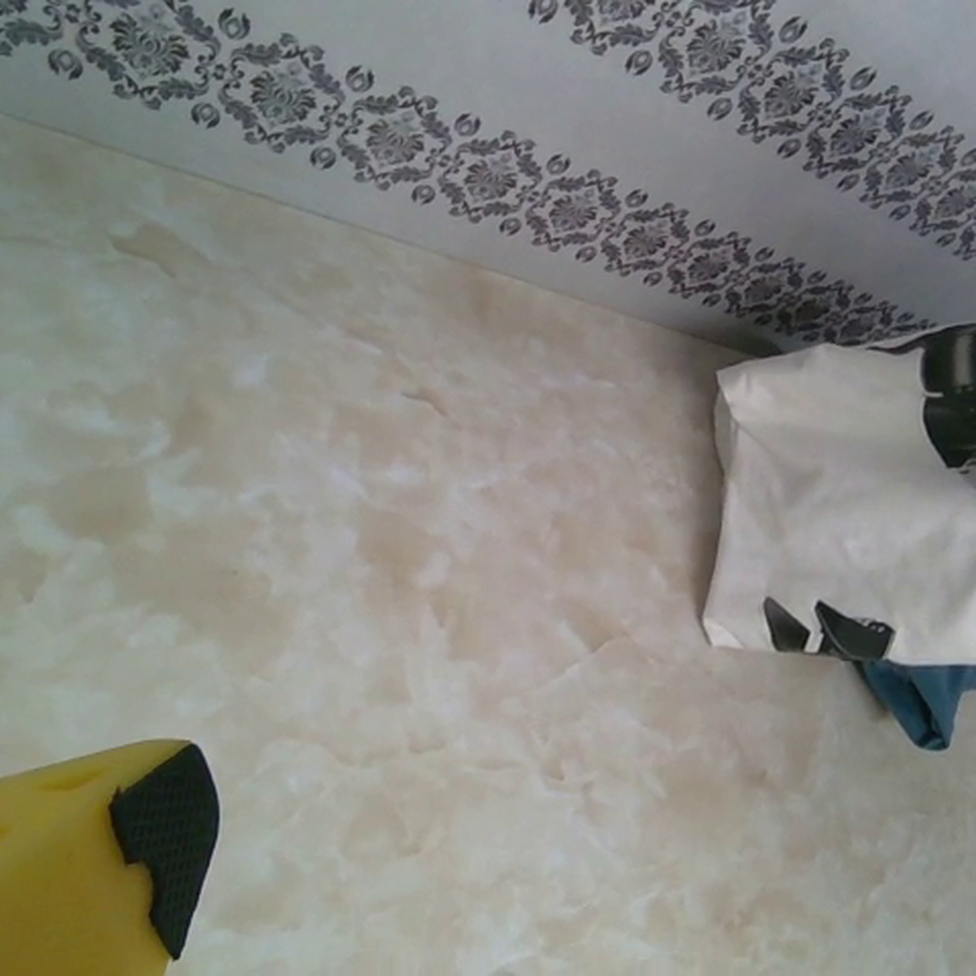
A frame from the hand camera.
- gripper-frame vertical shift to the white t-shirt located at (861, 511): Down: 5.9 in.
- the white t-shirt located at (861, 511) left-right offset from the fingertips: Right: 6.0 in.
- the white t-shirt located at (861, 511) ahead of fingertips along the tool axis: 14.2 in.
